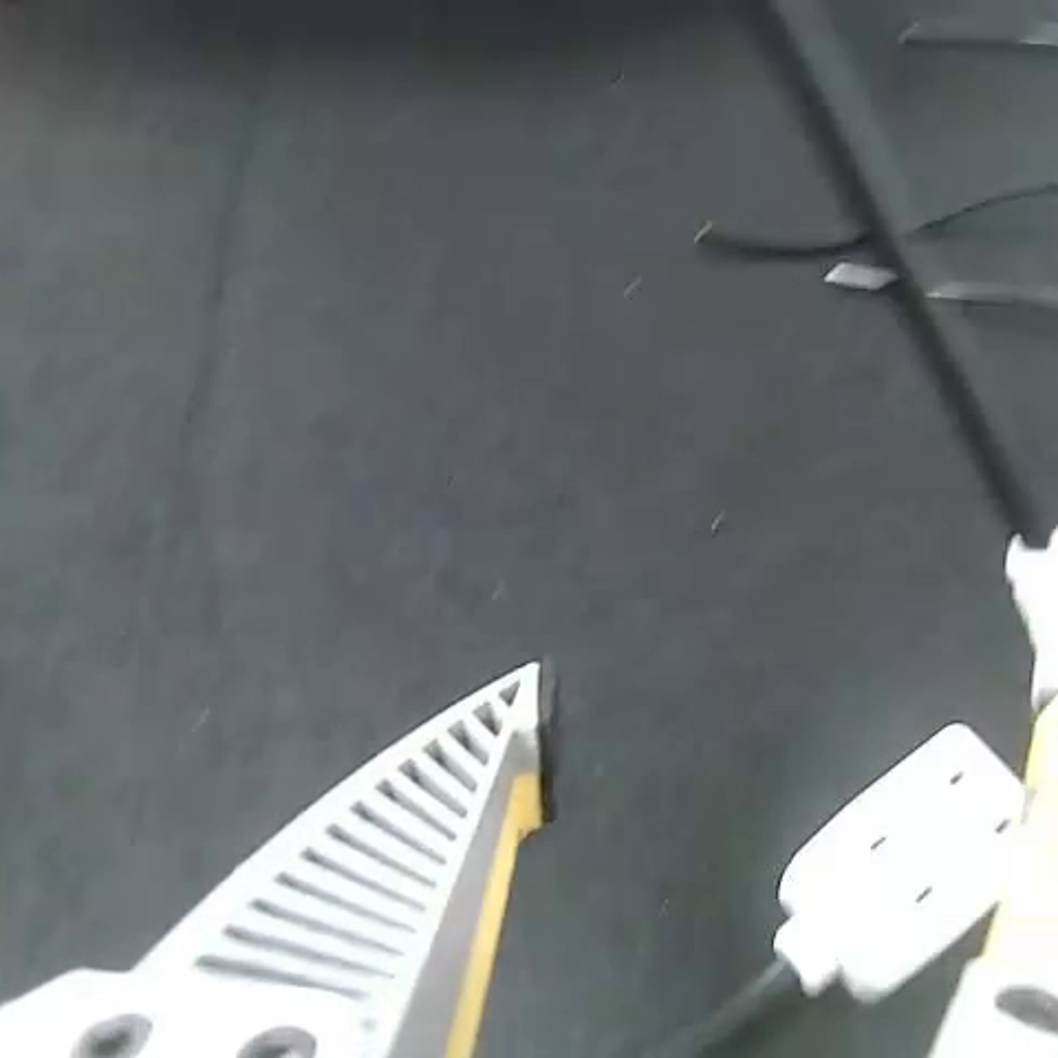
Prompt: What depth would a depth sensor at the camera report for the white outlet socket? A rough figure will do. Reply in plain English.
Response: It's roughly 8in from the lens.

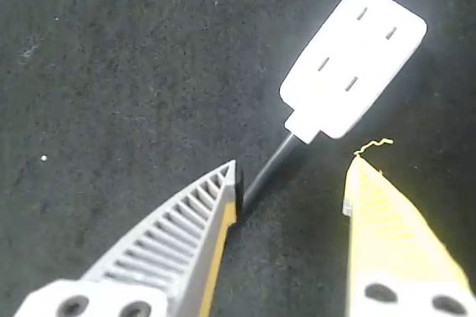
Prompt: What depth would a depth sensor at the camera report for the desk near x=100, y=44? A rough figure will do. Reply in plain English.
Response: It's roughly 7in from the lens.

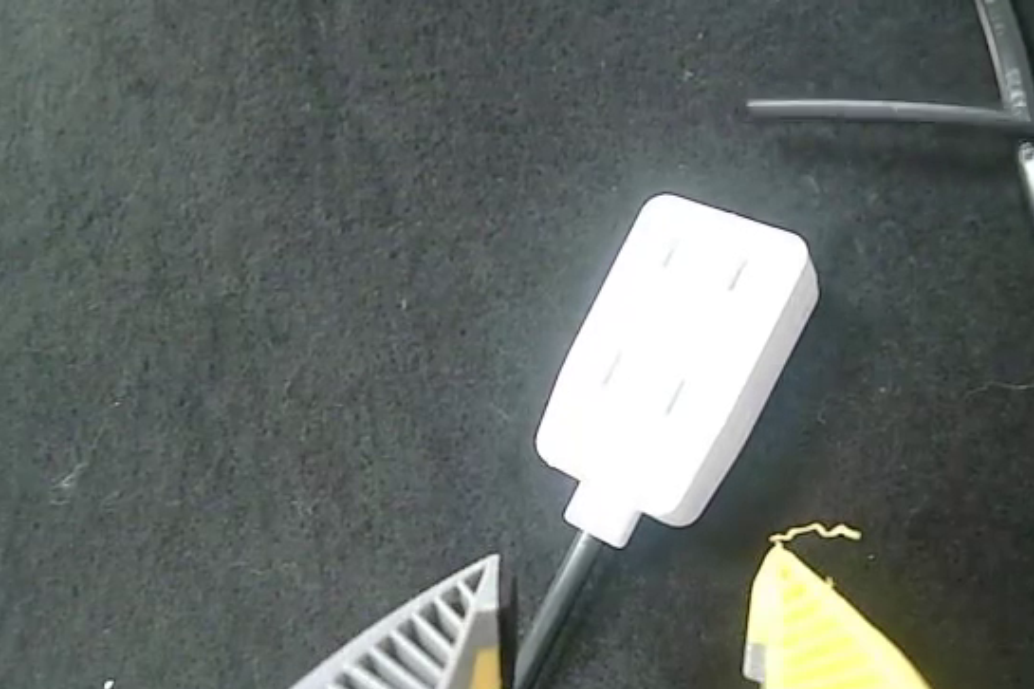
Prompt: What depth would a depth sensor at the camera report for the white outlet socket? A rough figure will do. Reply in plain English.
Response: It's roughly 5in from the lens.

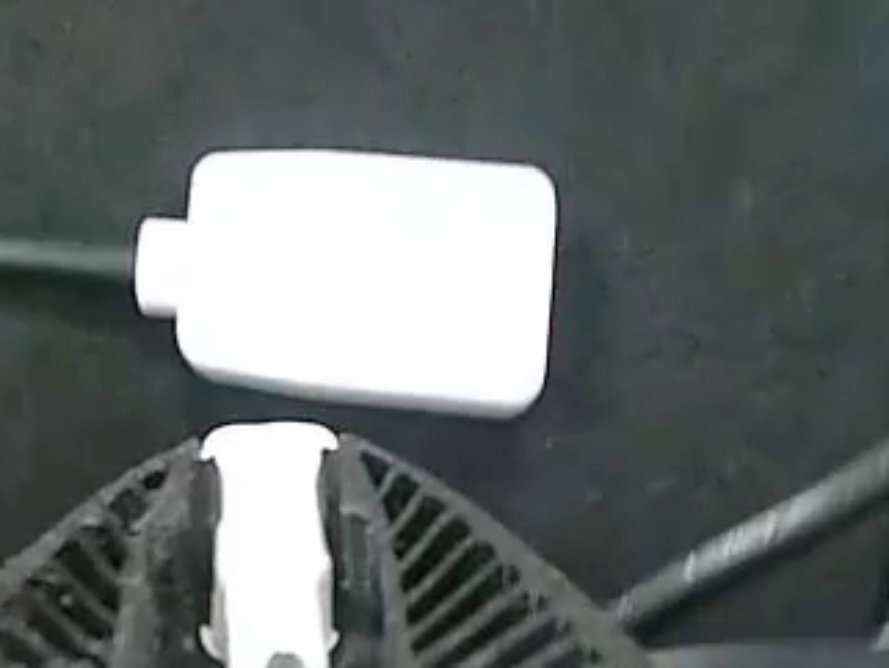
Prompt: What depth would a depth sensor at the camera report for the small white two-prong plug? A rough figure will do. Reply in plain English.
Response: It's roughly 5in from the lens.

